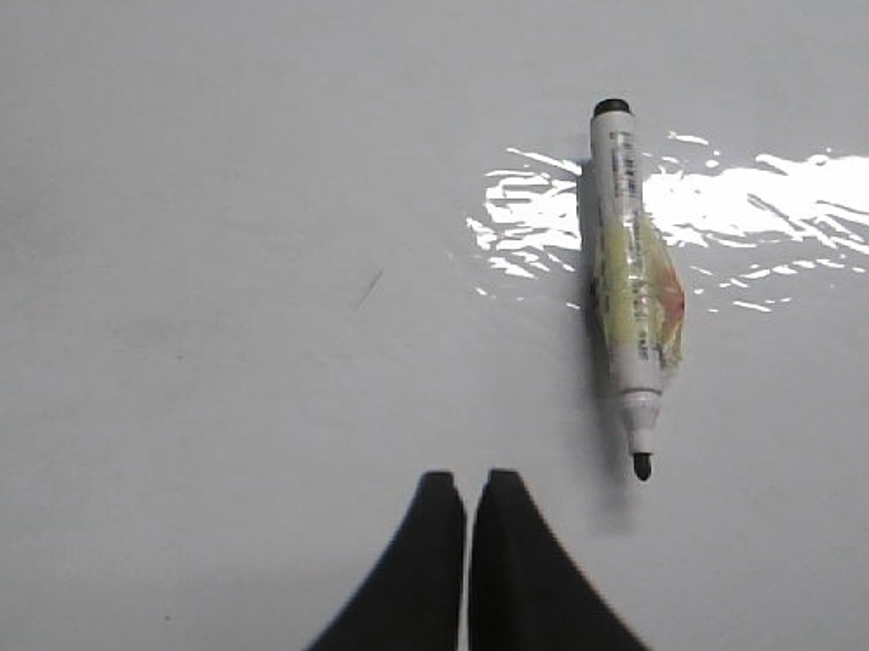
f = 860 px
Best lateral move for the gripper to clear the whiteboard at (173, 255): right.
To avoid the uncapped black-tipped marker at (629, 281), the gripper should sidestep left.
